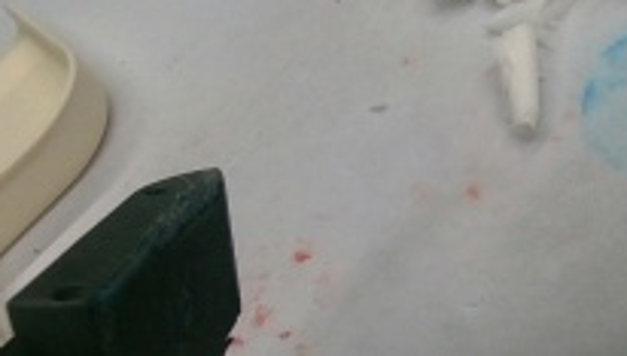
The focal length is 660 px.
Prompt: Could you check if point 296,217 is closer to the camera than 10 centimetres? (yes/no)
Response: No

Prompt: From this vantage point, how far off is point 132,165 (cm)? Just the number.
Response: 22.2

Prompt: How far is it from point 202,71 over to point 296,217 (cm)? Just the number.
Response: 8.0

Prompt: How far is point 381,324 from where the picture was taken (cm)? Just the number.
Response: 14.6

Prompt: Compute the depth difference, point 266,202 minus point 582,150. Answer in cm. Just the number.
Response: 3.7

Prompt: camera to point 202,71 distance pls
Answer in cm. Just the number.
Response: 23.6

